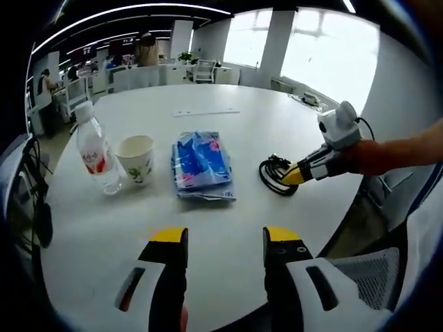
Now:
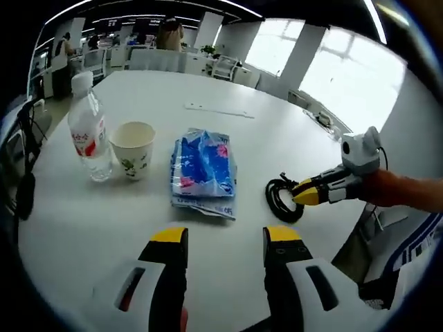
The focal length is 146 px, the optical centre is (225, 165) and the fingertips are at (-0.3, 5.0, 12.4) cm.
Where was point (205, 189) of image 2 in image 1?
[204, 179]
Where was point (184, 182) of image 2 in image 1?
[186, 178]
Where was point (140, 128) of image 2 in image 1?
[140, 139]
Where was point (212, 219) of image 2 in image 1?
[215, 203]
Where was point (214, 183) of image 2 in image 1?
[211, 173]
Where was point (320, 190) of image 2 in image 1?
[303, 169]
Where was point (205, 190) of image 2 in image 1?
[204, 180]
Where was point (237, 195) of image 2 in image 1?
[233, 179]
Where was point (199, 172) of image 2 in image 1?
[197, 167]
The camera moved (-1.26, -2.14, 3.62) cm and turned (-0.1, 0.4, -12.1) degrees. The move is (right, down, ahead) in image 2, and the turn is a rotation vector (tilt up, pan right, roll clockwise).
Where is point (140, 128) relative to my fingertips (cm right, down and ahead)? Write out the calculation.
Same point in image 1: (140, 139)
Lens distortion: too large to triangulate
Depth ~ 20.1 cm
Right of the camera ~ -13.6 cm
Down from the camera ~ -5.9 cm
From the fingertips = (right, down, depth) - fingertips = (-13.6, -5.9, 20.1) - (-0.3, 5.0, 12.4) = (-13.3, -10.9, 7.7) cm
Between the fingers? no
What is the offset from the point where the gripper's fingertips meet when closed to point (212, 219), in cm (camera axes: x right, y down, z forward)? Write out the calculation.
Same point in image 1: (215, 203)
Lens distortion: too large to triangulate
Depth ~ 21.7 cm
Right of the camera ~ -2.0 cm
Down from the camera ~ 8.5 cm
From the fingertips = (right, down, depth) - fingertips = (-2.0, 8.5, 21.7) - (-0.3, 5.0, 12.4) = (-1.7, 3.5, 9.3) cm
Between the fingers? no
